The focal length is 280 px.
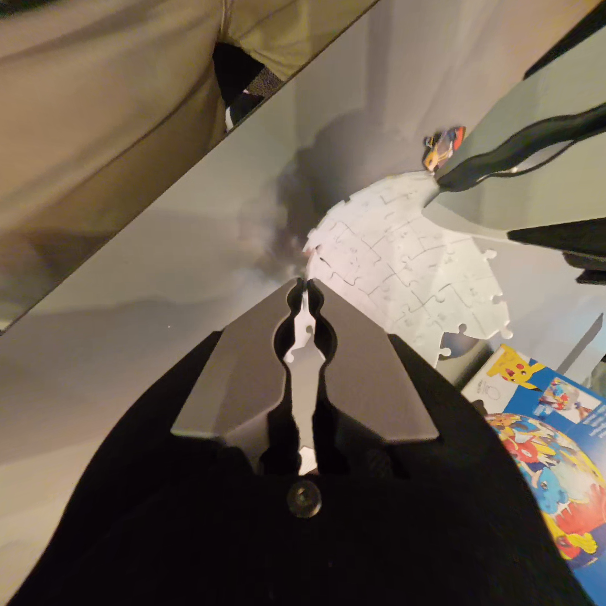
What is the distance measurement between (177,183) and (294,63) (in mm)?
187

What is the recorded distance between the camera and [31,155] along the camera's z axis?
0.131 m

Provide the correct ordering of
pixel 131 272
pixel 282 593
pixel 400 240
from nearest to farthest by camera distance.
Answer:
pixel 282 593, pixel 131 272, pixel 400 240

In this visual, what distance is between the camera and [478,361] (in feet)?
1.084

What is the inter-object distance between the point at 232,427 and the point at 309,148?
14.8 centimetres

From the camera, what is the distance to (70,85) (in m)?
0.126

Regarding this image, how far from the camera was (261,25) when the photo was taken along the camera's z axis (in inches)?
7.63

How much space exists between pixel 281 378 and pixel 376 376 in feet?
0.090

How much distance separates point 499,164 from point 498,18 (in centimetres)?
15.1

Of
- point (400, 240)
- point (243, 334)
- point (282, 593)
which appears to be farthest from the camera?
point (400, 240)

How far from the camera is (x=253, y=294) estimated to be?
16.7 centimetres

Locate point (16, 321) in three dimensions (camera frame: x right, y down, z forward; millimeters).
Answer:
(-123, 8, 119)

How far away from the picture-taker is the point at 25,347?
0.404 ft

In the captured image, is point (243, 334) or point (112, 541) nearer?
point (112, 541)

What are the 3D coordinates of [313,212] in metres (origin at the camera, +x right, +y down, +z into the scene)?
(0.007, -0.055, 0.169)

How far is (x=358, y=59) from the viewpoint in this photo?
15.3 centimetres

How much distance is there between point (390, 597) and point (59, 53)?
20.3cm

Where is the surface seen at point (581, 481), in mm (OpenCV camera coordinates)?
(241, 155, 237)

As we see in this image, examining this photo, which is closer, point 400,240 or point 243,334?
point 243,334

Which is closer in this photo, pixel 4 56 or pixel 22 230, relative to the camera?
pixel 4 56

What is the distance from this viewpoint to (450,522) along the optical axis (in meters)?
0.046

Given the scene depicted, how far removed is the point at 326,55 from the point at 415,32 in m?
0.063

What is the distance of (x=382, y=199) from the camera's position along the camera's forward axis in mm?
140
